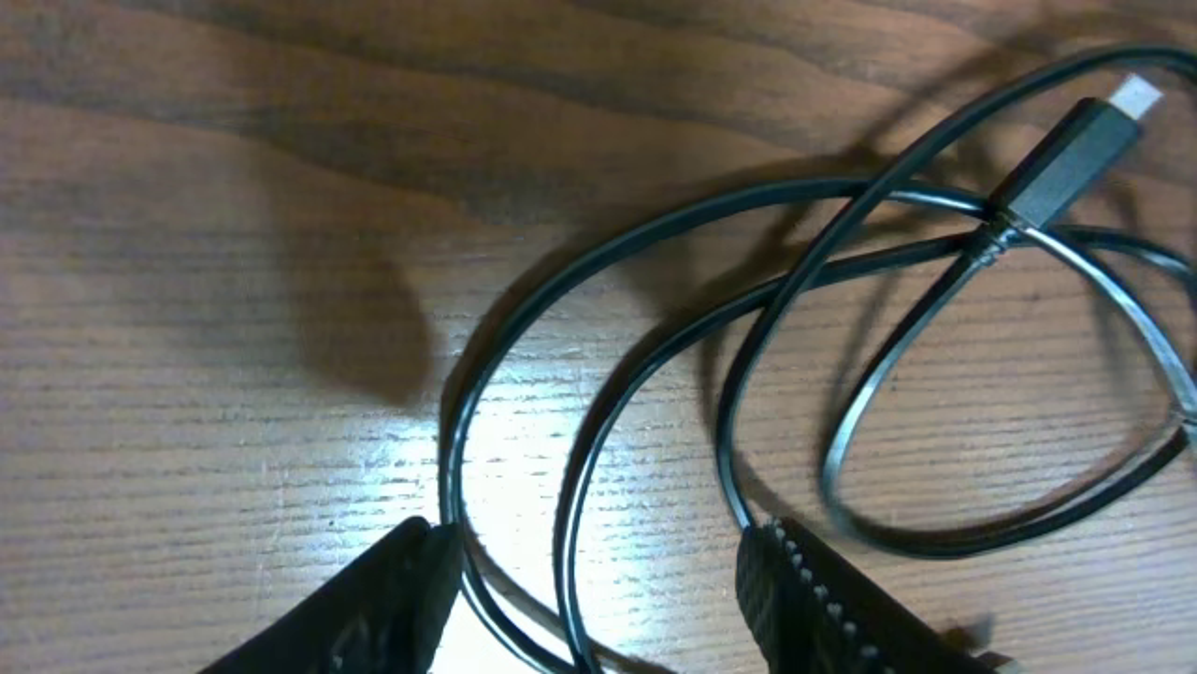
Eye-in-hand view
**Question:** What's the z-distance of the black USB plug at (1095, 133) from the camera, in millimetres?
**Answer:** The black USB plug at (1095, 133) sits about 122 millimetres away.

